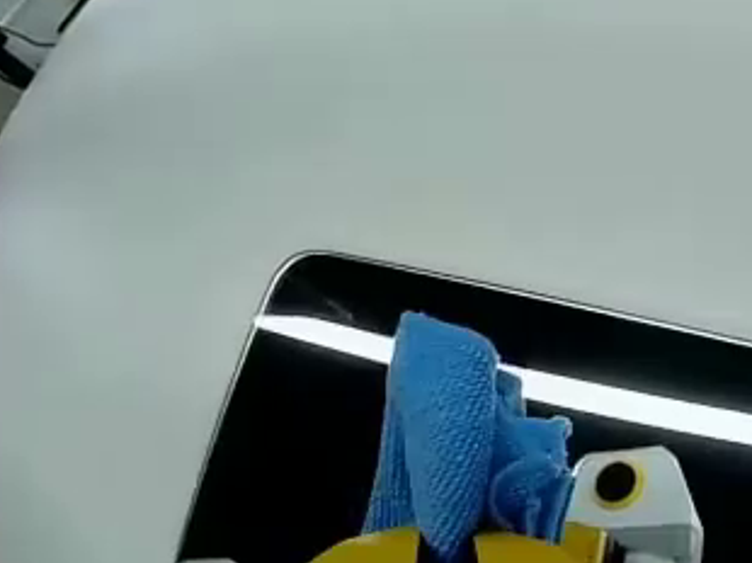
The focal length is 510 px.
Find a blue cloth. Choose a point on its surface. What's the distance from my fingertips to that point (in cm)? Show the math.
Where the fingertips would meet: pixel (457, 513), depth: about 12.8 cm
Blue cloth: pixel (469, 464), depth: about 10.0 cm
Forward = object depth - fingertip depth = 10.0 - 12.8 = -2.8 cm
Right of the fingertips: about 0.0 cm
Down from the fingertips: about -2.3 cm
Straight-line distance = sqrt(forward^2 + right^2 + down^2) = sqrt((-2.8)^2 + 0.0^2 + (-2.3)^2) = 3.6 cm
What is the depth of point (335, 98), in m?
0.210
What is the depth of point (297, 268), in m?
0.182
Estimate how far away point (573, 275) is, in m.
0.146
